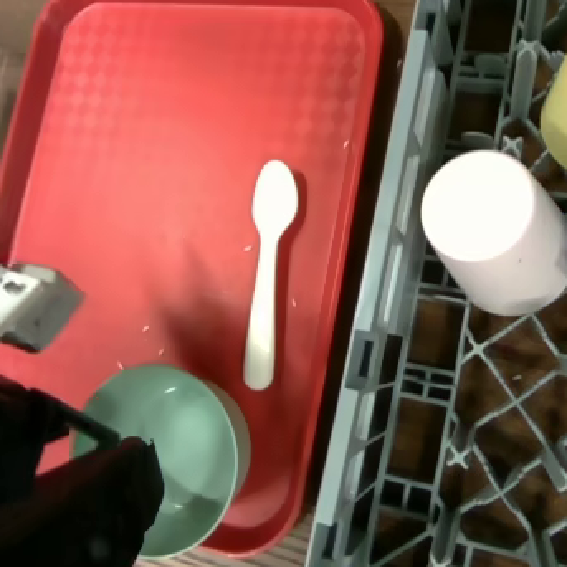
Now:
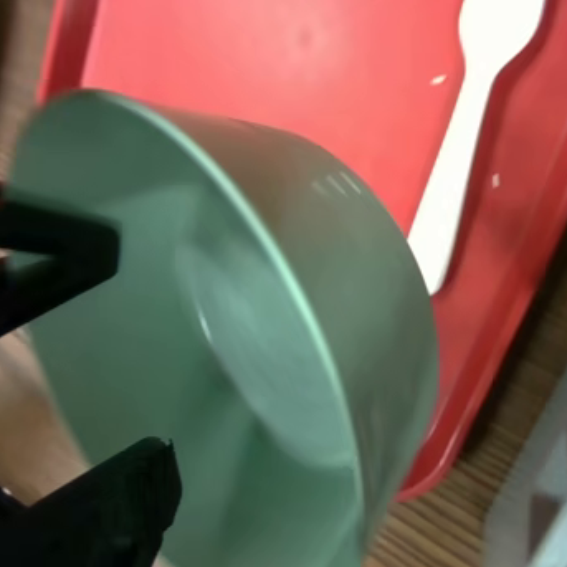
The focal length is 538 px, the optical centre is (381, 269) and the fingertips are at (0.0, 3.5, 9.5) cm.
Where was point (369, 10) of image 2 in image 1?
[198, 215]
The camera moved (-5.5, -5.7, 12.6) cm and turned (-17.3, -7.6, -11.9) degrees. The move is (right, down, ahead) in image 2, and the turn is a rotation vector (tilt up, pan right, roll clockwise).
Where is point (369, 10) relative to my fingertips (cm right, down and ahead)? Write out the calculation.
Match in image 1: (198, 215)
Lens distortion: small
With the camera's turn undone = (198, 215) rotated by (17.3, 7.6, 11.9) degrees = (295, 14)
Disparity in x = 295 − 369 = -74 px
Pixels from centre = 295 − 381 = -86 px
Depth = (focal length × move right − pixels from centre × move ahead) ÷ disparity = (538 × (-5.5) − (-86) × 12.6) ÷ (-74) = (-2959 − (-1083.6)) ÷ (-74) = -1875.4 ÷ (-74) = 25.3 cm
Right of the camera = (x − centre x) × depth ÷ focal length = (369 − 381) × 25.3 ÷ 538 = -0.6 cm
Down from the camera = (y − centre y) × depth ÷ focal length = (10 − 269) × 25.3 ÷ 538 = -12.2 cm
From the fingertips = (right, down, depth) − fingertips = (-0.6, -12.2, 25.3) − (0.0, 3.5, 9.5) = (-0.6, -15.7, 15.8) cm
Would the fingertips close on that exact spot? no
